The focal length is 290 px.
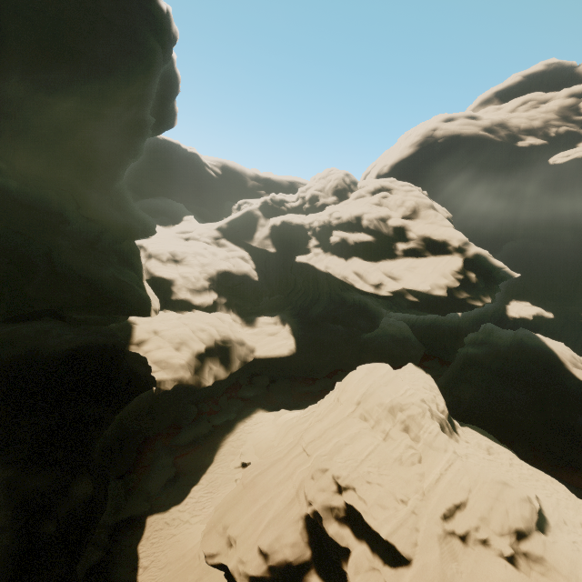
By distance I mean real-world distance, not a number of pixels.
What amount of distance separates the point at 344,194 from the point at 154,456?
3994 centimetres

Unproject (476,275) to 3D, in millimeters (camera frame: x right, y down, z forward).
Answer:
(16664, -1351, 26203)

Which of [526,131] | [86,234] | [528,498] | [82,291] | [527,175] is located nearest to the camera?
[528,498]

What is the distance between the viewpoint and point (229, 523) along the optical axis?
41.4ft

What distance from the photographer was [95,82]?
56.3ft

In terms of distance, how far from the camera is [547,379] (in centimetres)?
2678

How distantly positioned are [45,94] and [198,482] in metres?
24.3

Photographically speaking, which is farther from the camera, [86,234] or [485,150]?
[485,150]

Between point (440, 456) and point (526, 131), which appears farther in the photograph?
point (526, 131)

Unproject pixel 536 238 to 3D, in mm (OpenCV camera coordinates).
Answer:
(49239, -10467, 58250)

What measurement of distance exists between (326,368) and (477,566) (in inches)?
928

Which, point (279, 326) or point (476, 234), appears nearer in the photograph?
point (279, 326)

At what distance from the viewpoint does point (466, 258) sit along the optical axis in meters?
27.3

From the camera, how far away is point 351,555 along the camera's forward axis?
35.6 feet

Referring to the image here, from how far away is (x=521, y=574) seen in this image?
33.8 ft

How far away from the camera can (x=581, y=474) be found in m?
22.5

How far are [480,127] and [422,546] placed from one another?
86714 millimetres

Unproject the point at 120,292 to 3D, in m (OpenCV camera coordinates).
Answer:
(-9.89, 0.08, 16.88)

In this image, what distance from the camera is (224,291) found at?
113 feet

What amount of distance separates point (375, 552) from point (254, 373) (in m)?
21.4

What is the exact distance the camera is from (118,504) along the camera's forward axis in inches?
620

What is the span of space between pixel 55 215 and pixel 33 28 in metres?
9.26

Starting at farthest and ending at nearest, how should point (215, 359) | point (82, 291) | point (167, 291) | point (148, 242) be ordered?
point (148, 242)
point (167, 291)
point (215, 359)
point (82, 291)
